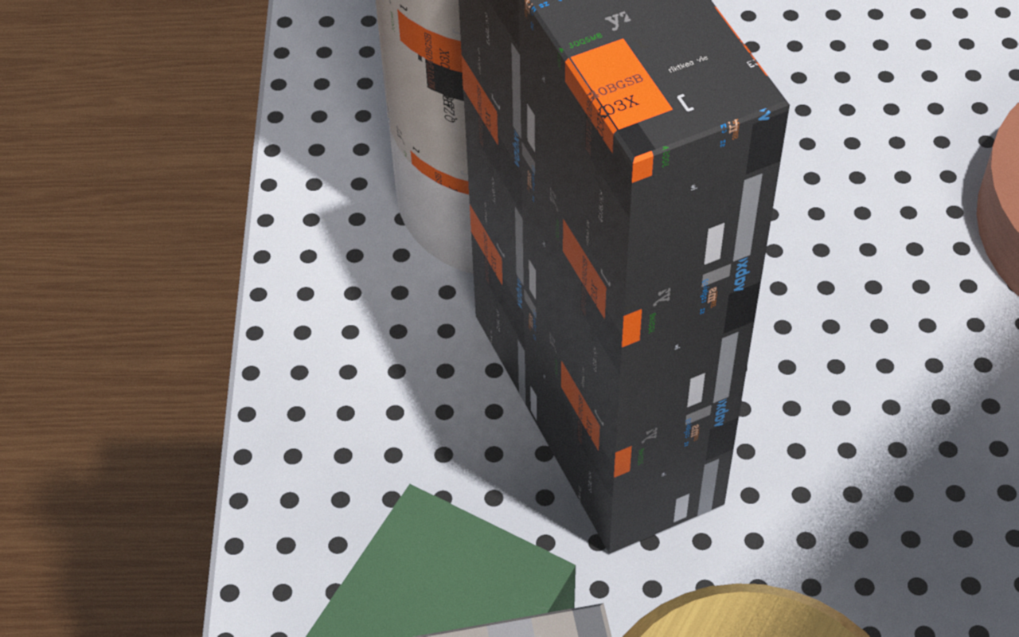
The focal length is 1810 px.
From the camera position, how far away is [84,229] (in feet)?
5.444

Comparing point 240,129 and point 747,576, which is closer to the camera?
point 747,576

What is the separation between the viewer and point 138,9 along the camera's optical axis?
1.822 metres

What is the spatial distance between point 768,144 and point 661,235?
0.031 m

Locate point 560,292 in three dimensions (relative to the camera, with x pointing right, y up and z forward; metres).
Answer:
(0.013, 0.007, 0.465)

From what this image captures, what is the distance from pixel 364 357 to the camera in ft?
1.835

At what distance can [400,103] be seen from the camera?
1.752 feet

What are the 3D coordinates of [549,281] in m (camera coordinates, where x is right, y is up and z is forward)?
(0.010, 0.010, 0.471)

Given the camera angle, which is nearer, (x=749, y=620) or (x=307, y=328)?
(x=749, y=620)

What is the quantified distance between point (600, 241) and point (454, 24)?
99 millimetres

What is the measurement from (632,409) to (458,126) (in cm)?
11.0

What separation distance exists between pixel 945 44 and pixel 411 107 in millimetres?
211

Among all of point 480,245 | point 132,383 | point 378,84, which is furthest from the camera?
point 132,383

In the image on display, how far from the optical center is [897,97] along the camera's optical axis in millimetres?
618

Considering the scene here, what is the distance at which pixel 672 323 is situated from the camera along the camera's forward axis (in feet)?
1.425

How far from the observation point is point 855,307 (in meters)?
0.567

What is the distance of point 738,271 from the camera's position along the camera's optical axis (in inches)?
16.91

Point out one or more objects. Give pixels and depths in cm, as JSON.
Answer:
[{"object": "box", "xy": [622, 237], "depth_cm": 40.2}]
